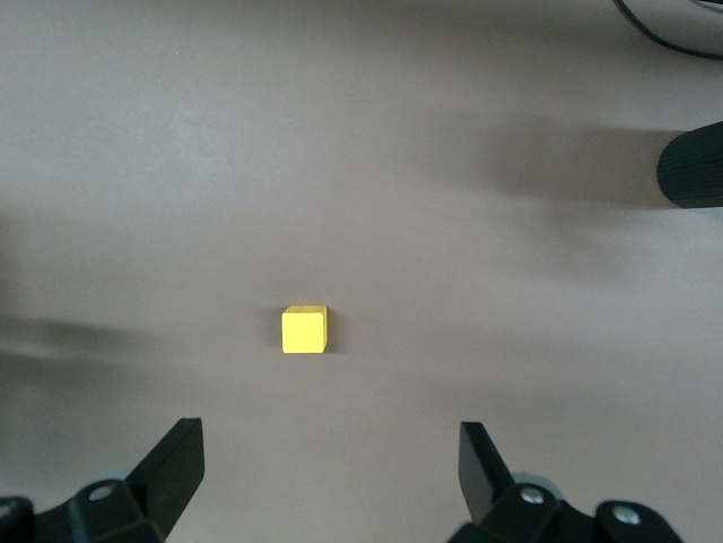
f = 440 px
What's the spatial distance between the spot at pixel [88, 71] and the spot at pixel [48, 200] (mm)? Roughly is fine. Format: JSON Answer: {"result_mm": 172}
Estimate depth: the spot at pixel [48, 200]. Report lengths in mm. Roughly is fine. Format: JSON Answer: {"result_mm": 562}
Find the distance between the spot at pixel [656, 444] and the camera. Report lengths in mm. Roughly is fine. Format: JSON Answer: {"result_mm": 583}
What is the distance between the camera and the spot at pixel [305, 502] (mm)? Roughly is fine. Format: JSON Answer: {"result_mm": 603}
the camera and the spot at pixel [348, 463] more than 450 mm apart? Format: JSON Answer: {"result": true}
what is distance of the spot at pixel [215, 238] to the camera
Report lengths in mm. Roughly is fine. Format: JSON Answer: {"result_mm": 563}
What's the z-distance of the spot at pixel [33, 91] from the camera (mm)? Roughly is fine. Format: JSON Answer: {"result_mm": 546}
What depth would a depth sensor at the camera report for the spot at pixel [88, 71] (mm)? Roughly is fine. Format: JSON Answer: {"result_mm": 542}
